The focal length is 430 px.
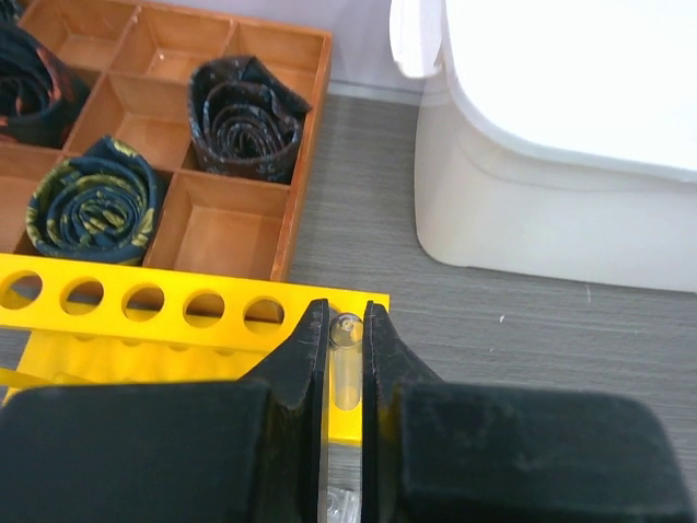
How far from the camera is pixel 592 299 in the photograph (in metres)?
0.350

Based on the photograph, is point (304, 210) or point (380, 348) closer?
point (380, 348)

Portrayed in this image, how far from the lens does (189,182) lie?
1.039 feet

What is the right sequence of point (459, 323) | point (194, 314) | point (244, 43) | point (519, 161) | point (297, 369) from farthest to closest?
point (244, 43)
point (459, 323)
point (194, 314)
point (519, 161)
point (297, 369)

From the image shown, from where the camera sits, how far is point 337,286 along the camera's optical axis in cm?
33.5

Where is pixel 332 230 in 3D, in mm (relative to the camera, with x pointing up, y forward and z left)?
(26, 355, 13)

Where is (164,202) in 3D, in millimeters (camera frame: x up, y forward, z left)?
(40, 295, 127)

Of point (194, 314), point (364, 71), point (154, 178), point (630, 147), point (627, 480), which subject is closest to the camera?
point (627, 480)

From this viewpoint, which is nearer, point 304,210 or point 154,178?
point 154,178

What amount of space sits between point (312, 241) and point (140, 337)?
0.163m

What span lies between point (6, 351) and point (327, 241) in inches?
9.41

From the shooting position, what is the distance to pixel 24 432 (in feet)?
0.105

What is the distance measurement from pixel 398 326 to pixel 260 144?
0.585 ft

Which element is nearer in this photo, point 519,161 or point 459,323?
point 519,161

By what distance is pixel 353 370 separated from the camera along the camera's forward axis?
0.138 metres

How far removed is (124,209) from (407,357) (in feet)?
0.905

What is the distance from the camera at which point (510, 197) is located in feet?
0.798

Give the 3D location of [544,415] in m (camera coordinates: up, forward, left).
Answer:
(-0.012, 0.033, -0.015)

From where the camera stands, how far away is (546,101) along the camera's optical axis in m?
0.193

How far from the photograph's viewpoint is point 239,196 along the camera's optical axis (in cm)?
32.5

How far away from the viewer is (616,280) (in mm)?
343

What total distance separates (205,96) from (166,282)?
0.537 ft

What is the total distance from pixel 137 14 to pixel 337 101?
18.8 centimetres
